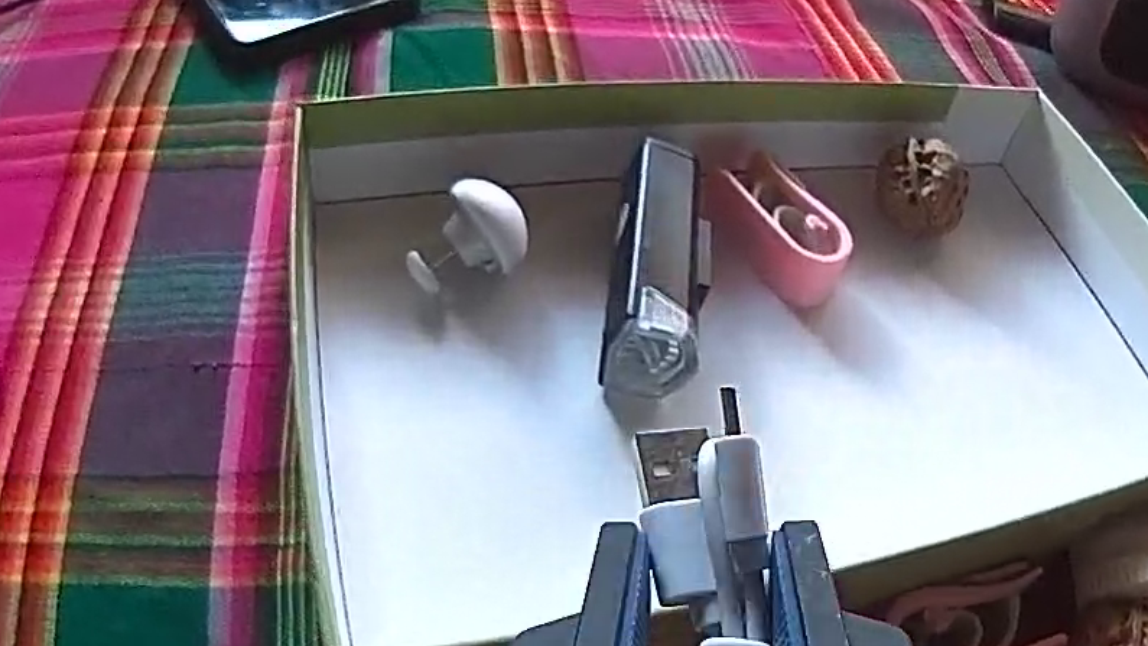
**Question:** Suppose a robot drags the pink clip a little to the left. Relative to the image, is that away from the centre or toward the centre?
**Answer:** toward the centre

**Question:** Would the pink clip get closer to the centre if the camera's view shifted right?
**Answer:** yes

